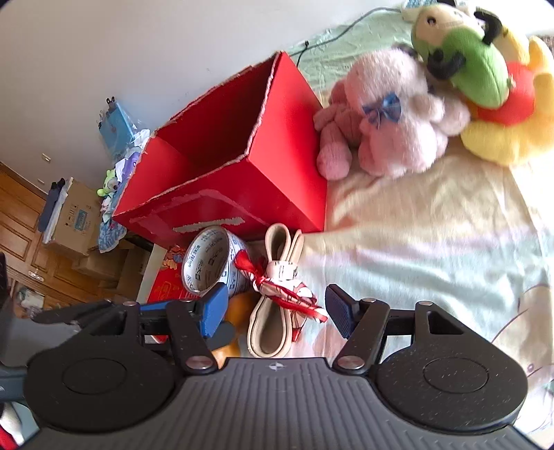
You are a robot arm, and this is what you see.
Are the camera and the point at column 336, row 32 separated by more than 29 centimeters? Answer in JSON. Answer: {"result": true}
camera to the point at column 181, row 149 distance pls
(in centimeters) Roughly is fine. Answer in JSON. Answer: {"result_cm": 47}
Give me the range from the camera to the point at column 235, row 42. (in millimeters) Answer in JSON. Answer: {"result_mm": 612}
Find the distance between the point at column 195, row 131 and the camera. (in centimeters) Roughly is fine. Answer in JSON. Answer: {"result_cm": 42}
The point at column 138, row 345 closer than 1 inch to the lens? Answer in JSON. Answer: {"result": false}
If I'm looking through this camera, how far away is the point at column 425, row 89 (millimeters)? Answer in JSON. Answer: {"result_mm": 174}
